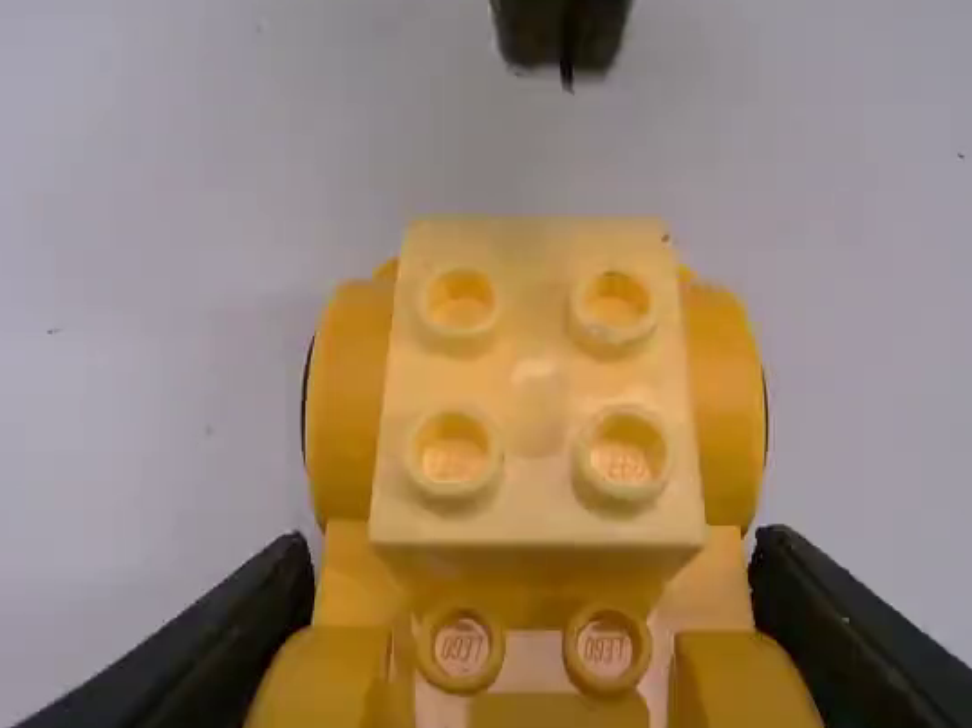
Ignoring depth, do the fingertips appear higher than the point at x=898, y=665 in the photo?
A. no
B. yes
B

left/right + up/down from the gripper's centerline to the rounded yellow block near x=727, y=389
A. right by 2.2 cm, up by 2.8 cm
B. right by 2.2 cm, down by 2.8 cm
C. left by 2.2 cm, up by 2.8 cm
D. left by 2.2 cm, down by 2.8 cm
A

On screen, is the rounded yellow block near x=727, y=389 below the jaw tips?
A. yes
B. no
B

